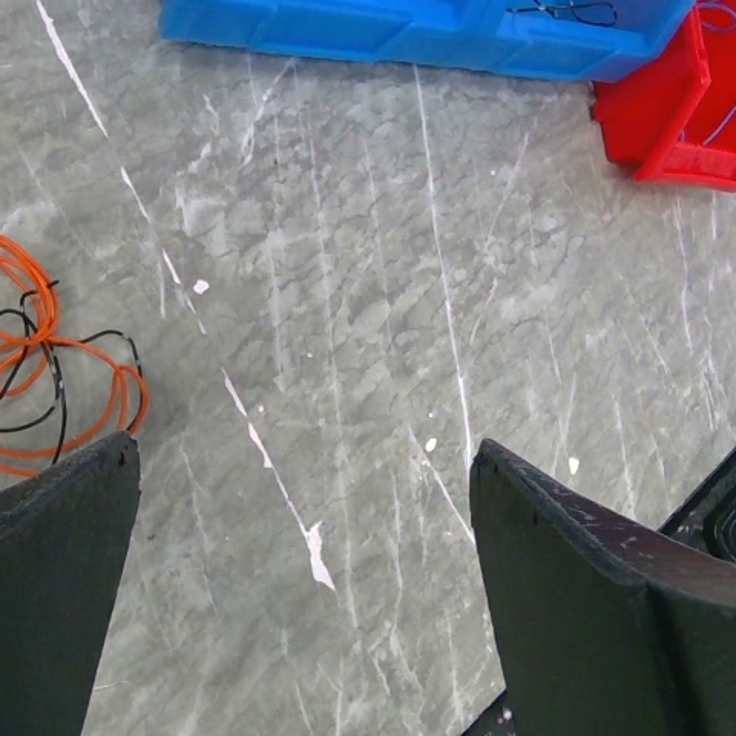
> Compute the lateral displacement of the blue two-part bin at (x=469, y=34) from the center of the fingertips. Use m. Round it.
0.07 m to the right
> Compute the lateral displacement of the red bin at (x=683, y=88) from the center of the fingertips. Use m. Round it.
0.21 m to the right
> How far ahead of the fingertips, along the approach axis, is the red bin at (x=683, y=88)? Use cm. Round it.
30 cm
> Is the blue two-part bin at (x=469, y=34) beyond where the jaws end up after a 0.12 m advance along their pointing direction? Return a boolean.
true
